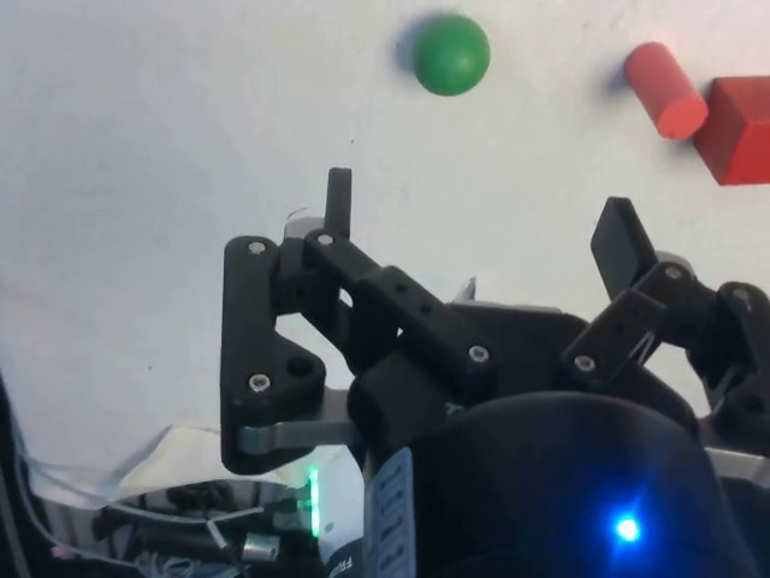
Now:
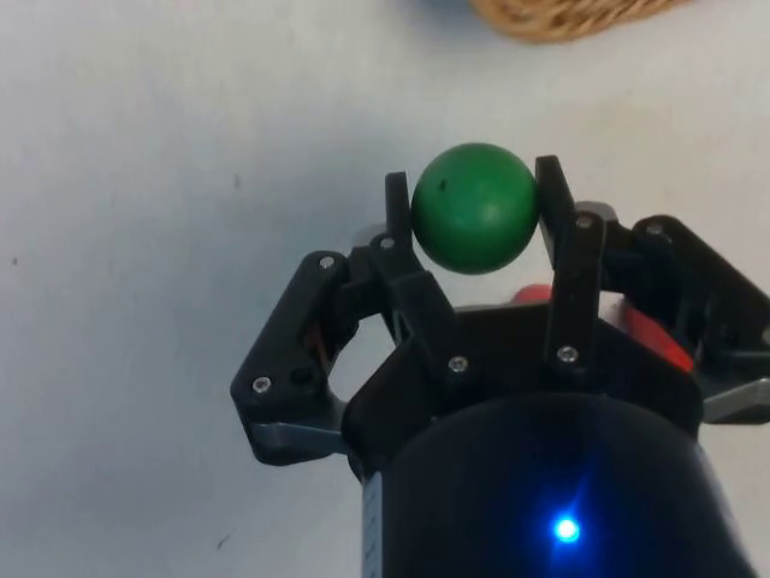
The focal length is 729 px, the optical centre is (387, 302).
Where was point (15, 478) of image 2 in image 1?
[139, 94]
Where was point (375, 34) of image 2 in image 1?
out of view
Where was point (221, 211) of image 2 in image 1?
out of view
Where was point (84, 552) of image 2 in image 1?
[172, 188]
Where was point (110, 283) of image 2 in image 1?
out of view
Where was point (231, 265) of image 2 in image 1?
out of view
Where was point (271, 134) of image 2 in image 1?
out of view
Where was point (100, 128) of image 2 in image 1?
out of view
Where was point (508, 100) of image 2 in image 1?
out of view
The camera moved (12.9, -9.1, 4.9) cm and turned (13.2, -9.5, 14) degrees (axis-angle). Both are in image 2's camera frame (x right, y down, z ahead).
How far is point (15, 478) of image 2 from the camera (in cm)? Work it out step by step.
Match in image 1: (139, 94)
Lens distortion: small
With the camera's turn undone = (139, 94) rotated by (-13.2, 9.5, -14) degrees = (253, 318)
Shift in x = 253 - 15 = 238 px
Pixels from centre = 253 - 387 = -134 px
Depth = (focal length × move right - pixels from centre × move ahead) / shift = (729 × 12.9 - (-134) × 4.9) / 238 = (9404.1 - (-656.6)) / 238 = 10060.7 / 238 = 42.3 cm
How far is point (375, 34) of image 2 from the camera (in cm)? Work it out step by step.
Match in image 1: out of view, so can't triangulate
Estimated depth ≈ 31.7 cm
